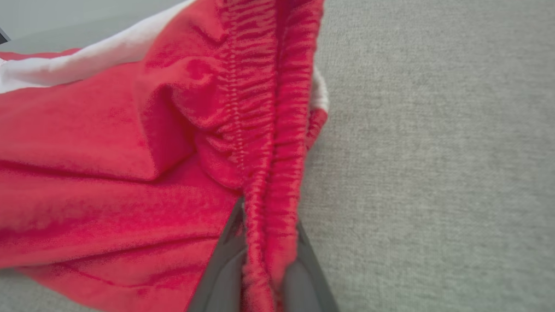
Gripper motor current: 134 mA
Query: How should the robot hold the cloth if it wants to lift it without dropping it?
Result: Pinch the gathered edge firmly and lift slowly.
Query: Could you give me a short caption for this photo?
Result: A gripper reaches for a gathered piece of clothing lying on a plain surface.
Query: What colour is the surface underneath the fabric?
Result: The surface underneath is grey.
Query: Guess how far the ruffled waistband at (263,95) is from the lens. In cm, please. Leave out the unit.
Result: 8.3
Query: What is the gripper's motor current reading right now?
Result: The gripper motor current reads 134 mA.
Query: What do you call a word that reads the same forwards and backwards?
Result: A word that reads the same in both directions is called a palindrome.
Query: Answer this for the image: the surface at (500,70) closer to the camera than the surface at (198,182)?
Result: No
